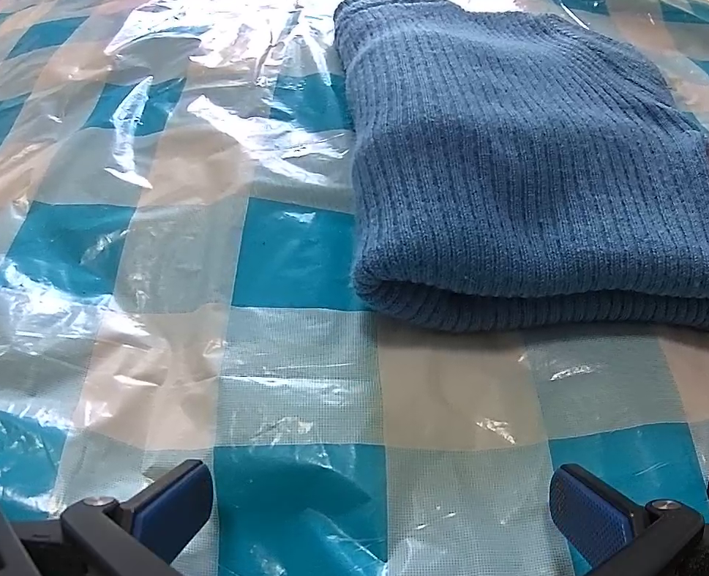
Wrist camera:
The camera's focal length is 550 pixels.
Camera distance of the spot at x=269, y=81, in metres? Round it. ~0.30 metres
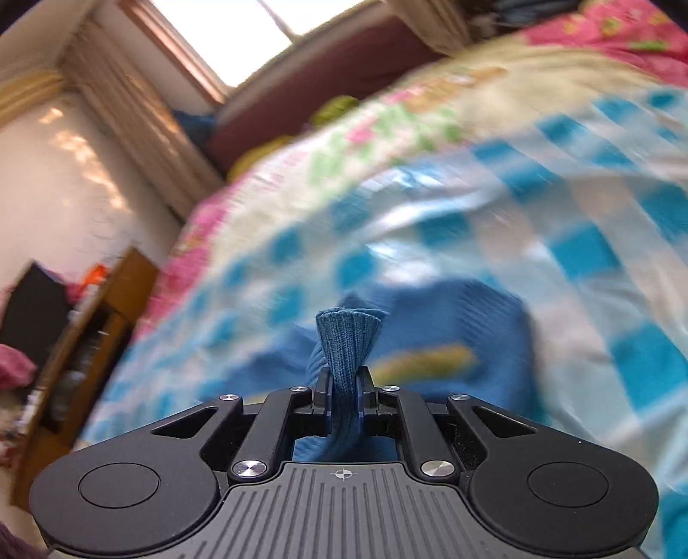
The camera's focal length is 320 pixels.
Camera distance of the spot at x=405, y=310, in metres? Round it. ~0.27 metres
